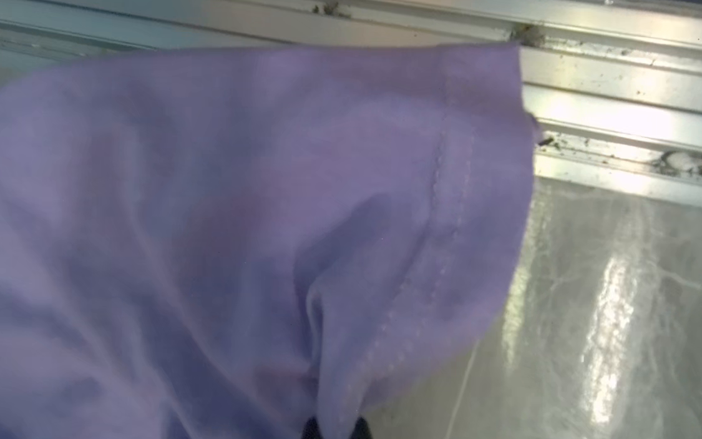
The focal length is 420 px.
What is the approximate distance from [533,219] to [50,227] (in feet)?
0.446

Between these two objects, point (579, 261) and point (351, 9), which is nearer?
point (579, 261)

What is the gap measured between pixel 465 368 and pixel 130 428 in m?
0.097

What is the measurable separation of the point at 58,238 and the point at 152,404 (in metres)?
0.052

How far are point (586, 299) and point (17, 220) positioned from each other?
161 mm

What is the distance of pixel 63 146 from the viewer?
4.56 inches

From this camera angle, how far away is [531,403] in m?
0.116

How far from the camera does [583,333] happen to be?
0.113m

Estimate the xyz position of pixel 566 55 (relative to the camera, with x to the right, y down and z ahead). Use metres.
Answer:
(0.080, -0.058, 0.157)

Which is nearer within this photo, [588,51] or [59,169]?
[59,169]

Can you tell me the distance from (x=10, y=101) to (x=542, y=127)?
0.522ft

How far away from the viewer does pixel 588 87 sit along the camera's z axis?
15.6 cm

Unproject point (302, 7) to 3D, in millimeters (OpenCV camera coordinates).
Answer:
(-20, -83, 171)

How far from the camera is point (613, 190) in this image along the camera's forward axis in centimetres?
11.1

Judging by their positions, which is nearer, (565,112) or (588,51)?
(565,112)

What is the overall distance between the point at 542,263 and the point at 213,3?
0.522ft

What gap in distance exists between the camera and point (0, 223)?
4.75 inches

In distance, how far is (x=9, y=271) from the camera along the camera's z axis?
0.123 metres

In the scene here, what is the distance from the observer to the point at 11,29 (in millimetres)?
156

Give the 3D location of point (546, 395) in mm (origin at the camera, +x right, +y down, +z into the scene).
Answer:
(52, 43, 115)

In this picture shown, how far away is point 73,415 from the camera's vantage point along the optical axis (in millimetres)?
124
